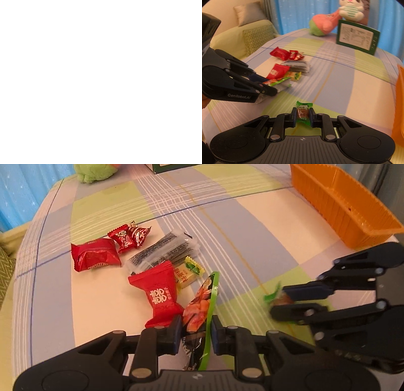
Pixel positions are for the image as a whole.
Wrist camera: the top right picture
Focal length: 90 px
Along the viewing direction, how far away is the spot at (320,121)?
~0.093 metres

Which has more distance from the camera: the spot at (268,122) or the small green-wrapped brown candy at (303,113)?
The small green-wrapped brown candy at (303,113)

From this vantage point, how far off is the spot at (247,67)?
~0.165 metres

